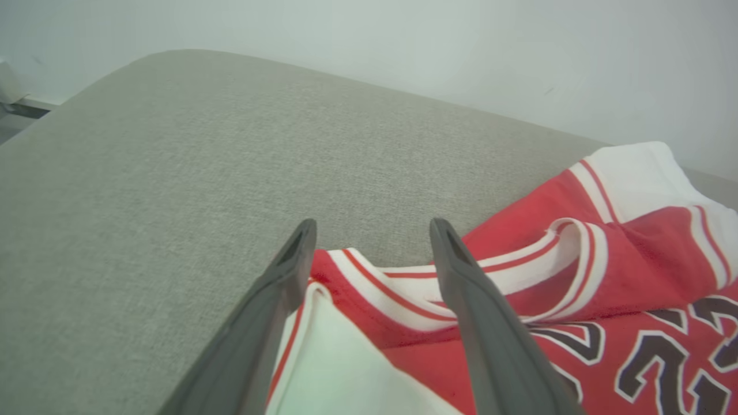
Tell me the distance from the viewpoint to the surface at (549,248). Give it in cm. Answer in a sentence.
The camera is separated from the surface at (549,248) by 17 centimeters.
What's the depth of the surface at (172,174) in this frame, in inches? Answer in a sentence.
From the lens, the surface at (172,174) is about 8 inches away.
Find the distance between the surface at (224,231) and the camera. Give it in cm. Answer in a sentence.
The camera is separated from the surface at (224,231) by 18 centimeters.
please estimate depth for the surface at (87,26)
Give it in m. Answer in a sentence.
Seen from the camera, the surface at (87,26) lies at a depth of 0.48 meters.
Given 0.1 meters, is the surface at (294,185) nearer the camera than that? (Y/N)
N.
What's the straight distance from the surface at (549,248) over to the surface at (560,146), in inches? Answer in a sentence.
The segment joining the surface at (549,248) and the surface at (560,146) has a length of 9 inches.
